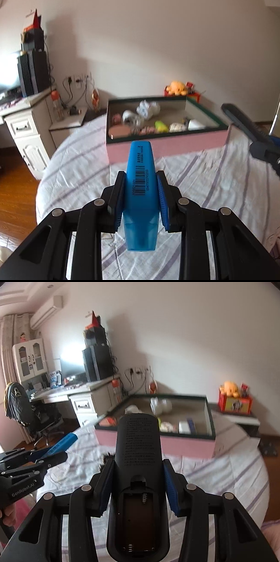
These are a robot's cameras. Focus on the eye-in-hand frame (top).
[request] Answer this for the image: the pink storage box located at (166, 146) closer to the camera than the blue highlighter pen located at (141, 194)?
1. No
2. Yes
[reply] 1
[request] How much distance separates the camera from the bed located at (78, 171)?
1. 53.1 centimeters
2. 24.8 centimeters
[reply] 2
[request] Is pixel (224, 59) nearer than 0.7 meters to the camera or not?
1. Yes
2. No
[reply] 2
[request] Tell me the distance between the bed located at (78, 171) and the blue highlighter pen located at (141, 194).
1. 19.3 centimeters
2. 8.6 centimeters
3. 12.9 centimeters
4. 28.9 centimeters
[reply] 1
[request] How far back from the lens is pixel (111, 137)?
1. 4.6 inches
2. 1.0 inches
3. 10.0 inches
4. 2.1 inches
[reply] 3
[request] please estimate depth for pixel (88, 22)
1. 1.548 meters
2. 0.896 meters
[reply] 2
